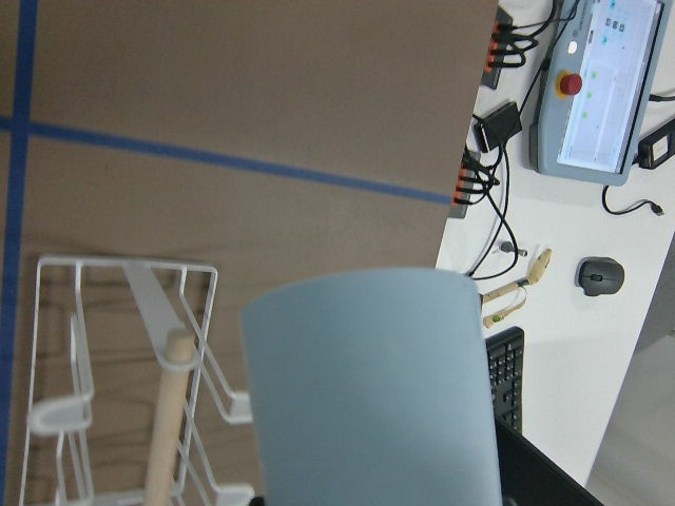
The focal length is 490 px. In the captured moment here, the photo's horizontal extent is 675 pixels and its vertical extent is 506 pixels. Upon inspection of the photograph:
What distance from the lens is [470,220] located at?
0.694m

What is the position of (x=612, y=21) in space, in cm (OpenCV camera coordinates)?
(38.7, -32.5, 68.6)

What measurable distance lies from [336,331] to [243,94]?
13.19 inches

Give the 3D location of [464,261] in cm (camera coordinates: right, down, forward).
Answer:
(18.4, 1.5, 71.1)

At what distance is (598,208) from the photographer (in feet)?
2.737

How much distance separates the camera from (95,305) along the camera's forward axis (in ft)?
1.266

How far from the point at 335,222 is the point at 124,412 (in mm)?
253

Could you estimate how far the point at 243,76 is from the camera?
39.5cm

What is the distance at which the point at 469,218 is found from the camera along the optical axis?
0.693 meters

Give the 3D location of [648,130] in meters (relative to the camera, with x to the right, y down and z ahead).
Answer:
(0.524, -0.206, 0.824)

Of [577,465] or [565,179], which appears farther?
[577,465]

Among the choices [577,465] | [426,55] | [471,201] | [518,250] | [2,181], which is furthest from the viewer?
[577,465]

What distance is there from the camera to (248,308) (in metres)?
0.126

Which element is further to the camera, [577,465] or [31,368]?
[577,465]

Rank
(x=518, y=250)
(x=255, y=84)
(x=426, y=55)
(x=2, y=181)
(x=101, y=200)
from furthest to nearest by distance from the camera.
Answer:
(x=518, y=250), (x=426, y=55), (x=255, y=84), (x=101, y=200), (x=2, y=181)

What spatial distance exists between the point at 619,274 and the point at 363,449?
35.31 inches

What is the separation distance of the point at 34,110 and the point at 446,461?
356 mm

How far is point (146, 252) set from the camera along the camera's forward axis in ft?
1.299

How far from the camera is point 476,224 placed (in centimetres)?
70.2

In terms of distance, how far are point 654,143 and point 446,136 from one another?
537 mm

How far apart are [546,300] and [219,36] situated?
68.7cm

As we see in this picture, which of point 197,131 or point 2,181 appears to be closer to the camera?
point 2,181

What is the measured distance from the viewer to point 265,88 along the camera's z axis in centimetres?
40.6
